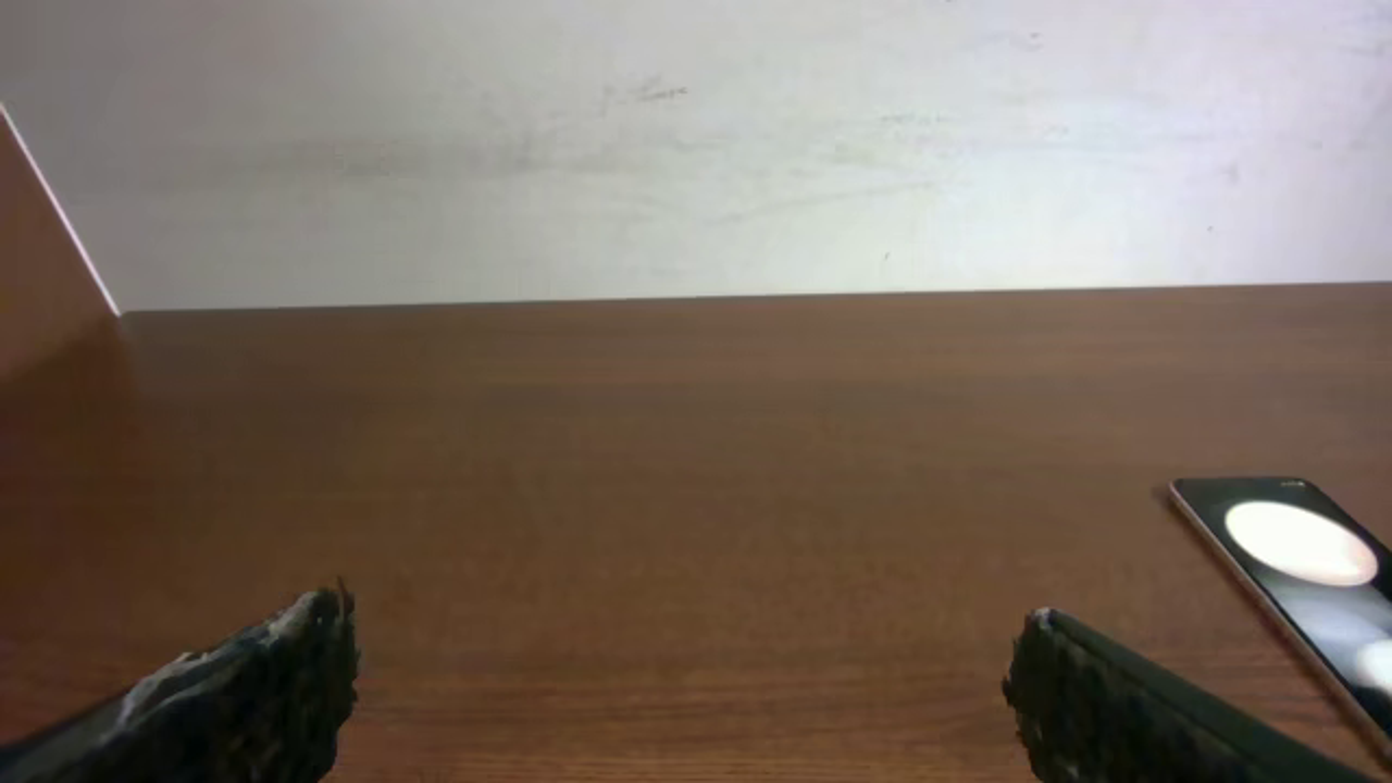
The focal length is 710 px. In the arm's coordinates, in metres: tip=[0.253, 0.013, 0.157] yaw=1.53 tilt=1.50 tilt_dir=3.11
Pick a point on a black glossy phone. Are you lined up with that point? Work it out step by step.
Black glossy phone: at (1312, 564)
Where the gripper would land if lowered straight down: below the image
Error right in the image ≈ 0.273 m
Error up in the image ≈ 0.173 m
Image right, in the arm's axes = (cos(yaw), sin(yaw)) = (cos(1.53), sin(1.53)) = (0.041, 0.999)
Image up, in the arm's axes = (-sin(yaw), cos(yaw)) = (-0.999, 0.041)
Move = error right × image right + error up × image up = 0.273 × (0.041, 0.999) + 0.173 × (-0.999, 0.041) = (-0.162, 0.280) m
New position = tip + move = (0.253, 0.013) + (-0.162, 0.280) = (0.091, 0.293) m
Length of the move = √((-0.162)² + 0.280²) = 0.323 m
Lined up (within 0.02 m)? 0.323 ≥ 0.02, so no
